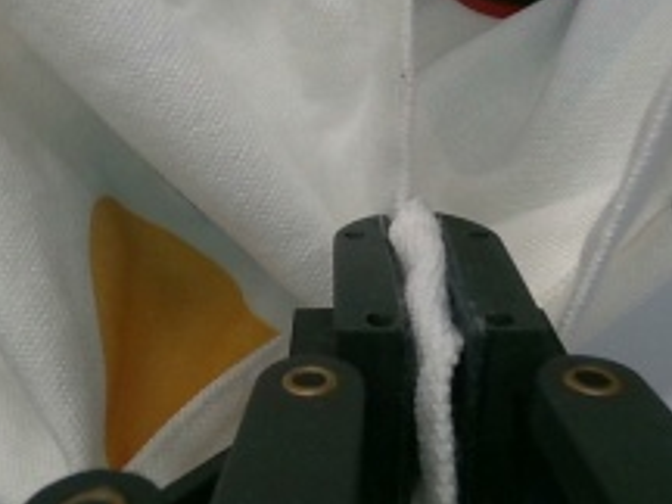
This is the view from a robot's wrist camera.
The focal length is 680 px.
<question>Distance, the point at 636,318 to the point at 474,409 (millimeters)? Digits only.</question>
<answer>76</answer>
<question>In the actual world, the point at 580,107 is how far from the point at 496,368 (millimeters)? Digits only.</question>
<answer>68</answer>
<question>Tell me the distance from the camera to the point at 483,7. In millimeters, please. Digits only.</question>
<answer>191</answer>
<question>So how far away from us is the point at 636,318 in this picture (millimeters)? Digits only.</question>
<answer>141</answer>
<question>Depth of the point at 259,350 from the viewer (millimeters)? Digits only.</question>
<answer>145</answer>
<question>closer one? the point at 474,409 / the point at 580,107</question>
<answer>point at 474,409</answer>
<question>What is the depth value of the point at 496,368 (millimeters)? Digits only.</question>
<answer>78</answer>
